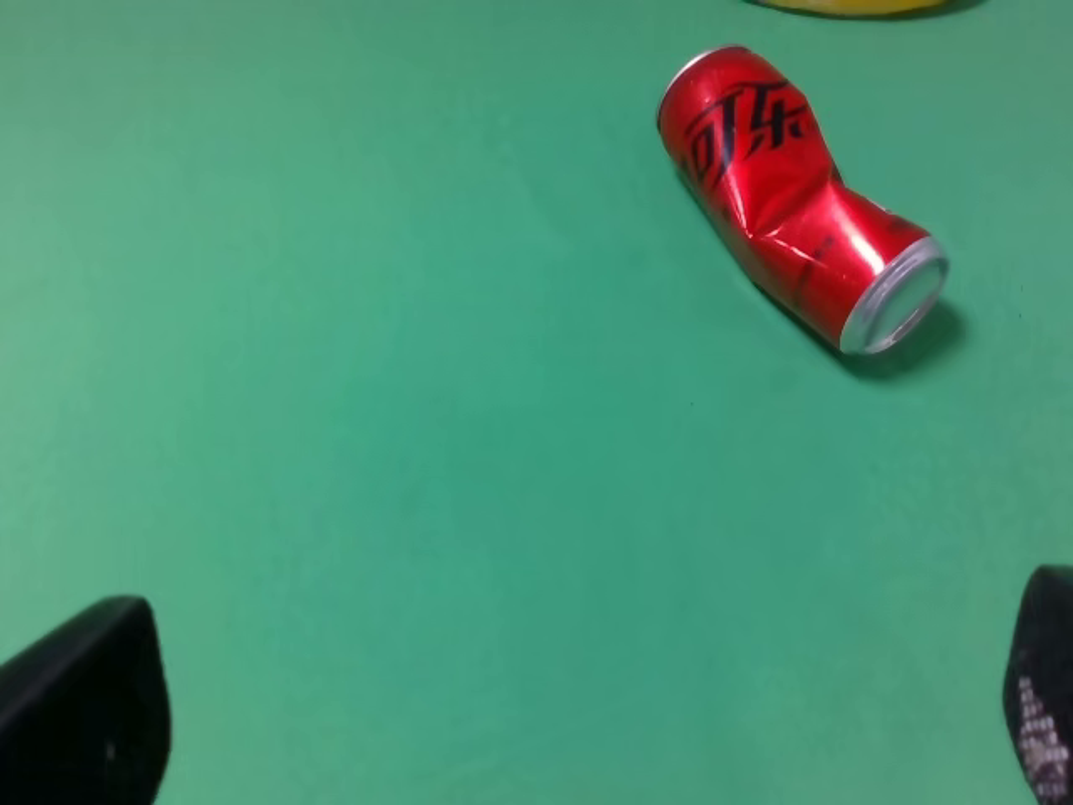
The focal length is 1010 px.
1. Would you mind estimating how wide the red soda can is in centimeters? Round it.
5 centimetres
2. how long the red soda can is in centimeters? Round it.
15 centimetres
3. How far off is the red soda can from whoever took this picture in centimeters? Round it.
37 centimetres
